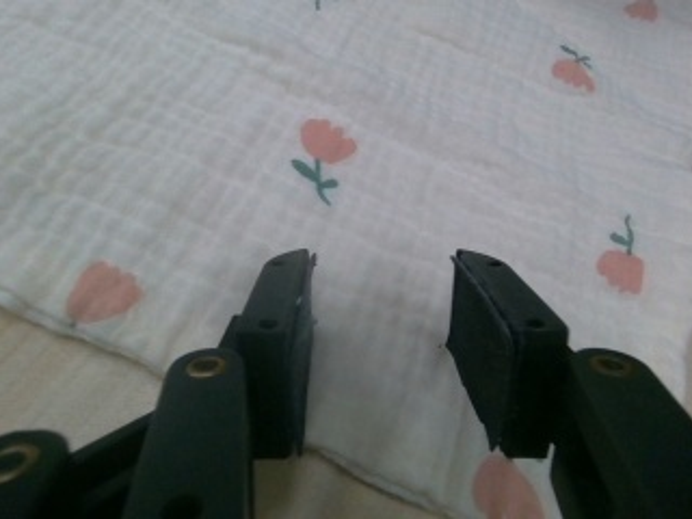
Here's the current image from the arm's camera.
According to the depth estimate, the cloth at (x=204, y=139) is 133 millimeters from the camera.
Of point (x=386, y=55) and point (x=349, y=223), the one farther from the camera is point (x=386, y=55).
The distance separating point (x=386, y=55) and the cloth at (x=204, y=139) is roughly 75 millimeters.
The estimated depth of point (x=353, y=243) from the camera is 128 millimeters.
